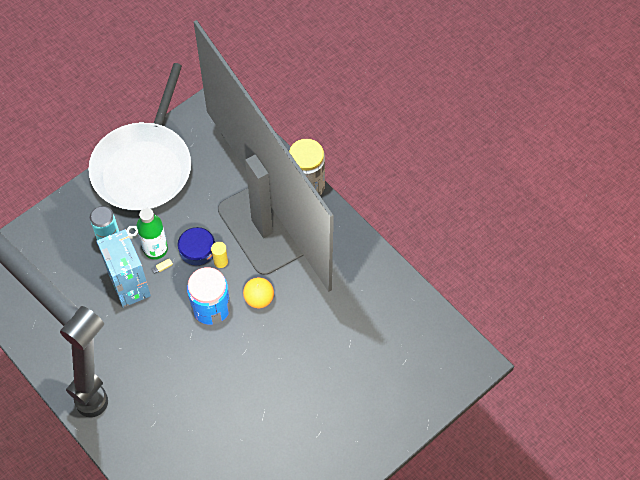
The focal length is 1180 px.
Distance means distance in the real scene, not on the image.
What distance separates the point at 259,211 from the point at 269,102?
1398 mm

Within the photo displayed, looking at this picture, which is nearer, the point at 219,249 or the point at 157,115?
the point at 219,249

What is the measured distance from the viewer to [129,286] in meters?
2.58

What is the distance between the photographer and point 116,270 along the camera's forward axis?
8.244ft

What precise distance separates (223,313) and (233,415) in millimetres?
228

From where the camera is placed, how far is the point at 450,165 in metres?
3.85

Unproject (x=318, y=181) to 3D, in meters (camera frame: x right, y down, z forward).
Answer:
(-0.003, -0.135, 2.712)

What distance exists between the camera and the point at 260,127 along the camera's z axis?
2.37 metres

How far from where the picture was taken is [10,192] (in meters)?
3.79

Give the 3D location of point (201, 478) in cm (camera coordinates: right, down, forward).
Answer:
(-24.8, 49.9, 246.7)

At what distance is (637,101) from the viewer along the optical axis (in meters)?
3.96

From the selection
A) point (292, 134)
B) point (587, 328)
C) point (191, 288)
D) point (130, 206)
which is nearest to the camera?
point (191, 288)

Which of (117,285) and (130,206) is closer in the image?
(117,285)

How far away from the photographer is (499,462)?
3.38 m

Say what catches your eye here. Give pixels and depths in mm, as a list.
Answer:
- jar [208, 296]: 2523 mm

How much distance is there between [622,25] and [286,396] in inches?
87.04

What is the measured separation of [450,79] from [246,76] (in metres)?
0.69

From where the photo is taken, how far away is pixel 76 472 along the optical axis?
3366 millimetres
